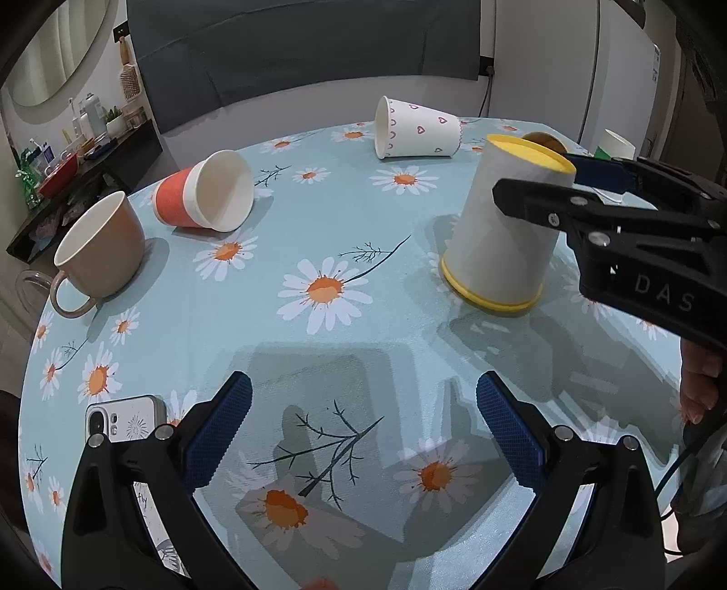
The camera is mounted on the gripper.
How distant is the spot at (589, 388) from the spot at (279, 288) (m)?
0.216 m
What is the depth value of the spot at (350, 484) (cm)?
11.0 cm
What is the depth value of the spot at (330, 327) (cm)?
16.5 cm
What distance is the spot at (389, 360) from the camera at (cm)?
15.0 cm
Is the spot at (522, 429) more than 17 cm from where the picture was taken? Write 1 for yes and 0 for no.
0
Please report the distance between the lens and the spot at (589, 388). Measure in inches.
4.9 in
